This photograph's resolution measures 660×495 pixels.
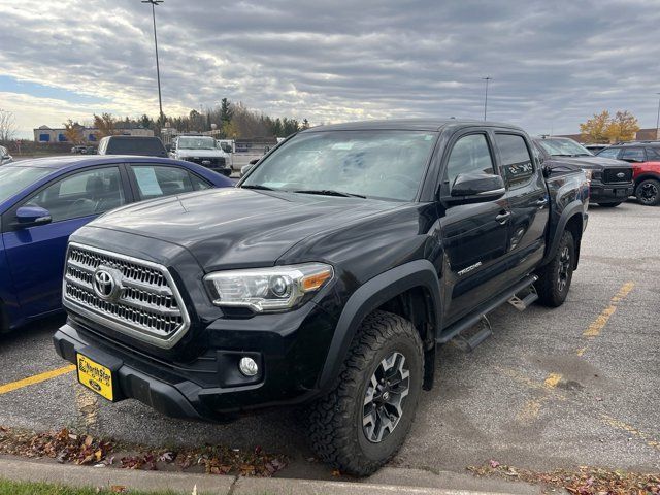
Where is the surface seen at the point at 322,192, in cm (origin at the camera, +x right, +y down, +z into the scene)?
(-5, -37, 344)

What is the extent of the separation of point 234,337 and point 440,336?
5.07 feet

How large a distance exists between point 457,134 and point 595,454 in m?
2.22

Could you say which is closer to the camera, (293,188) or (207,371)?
(207,371)

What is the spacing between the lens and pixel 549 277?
5.38 m

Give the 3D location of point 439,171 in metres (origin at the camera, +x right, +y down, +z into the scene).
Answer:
(0.72, -0.49, 3.34)

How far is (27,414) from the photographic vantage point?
11.2ft

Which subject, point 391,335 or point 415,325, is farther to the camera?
point 415,325

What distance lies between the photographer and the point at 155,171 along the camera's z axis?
18.0ft

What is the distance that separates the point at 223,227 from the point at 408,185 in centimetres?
130

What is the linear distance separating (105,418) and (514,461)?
2.56m

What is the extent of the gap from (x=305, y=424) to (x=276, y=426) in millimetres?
802

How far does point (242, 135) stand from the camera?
77.7m

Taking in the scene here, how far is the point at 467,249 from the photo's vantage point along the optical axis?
346 cm

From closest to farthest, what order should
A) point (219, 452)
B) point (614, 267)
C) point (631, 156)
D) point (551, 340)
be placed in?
point (219, 452), point (551, 340), point (614, 267), point (631, 156)

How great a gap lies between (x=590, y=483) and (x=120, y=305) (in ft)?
8.50

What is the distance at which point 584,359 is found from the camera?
4316 mm

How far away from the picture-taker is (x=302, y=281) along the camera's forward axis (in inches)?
89.7

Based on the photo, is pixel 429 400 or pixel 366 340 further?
pixel 429 400

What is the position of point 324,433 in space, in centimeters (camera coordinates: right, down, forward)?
(-3, 91, 250)

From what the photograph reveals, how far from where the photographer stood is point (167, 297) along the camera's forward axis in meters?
2.32

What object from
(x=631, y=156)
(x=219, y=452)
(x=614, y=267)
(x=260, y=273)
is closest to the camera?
(x=260, y=273)

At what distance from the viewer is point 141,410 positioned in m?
3.46
